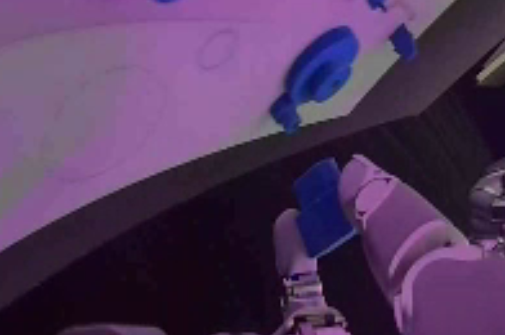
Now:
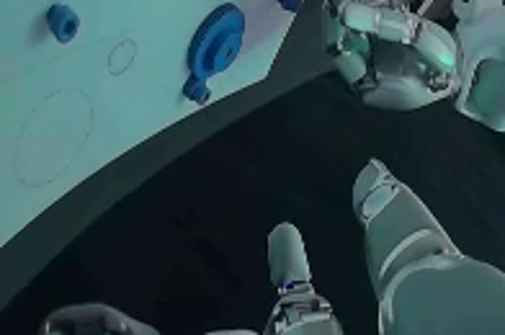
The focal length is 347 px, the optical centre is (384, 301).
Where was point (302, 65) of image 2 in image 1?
[380, 110]
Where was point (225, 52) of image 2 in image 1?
[331, 83]
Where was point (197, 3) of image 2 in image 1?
[318, 15]
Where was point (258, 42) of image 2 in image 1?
[356, 78]
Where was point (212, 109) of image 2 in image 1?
[288, 136]
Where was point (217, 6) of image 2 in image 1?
[336, 26]
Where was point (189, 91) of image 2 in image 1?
[277, 112]
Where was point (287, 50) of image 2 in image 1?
[376, 92]
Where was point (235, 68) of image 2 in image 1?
[331, 101]
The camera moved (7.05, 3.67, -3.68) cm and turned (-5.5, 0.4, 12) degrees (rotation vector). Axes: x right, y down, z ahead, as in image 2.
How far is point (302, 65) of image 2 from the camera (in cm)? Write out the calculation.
Match in image 1: (380, 110)
Lens distortion: too large to triangulate
Estimated depth ≈ 51.0 cm
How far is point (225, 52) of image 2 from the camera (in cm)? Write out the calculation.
Match in image 1: (331, 83)
Lens distortion: too large to triangulate
Estimated depth ≈ 25.4 cm
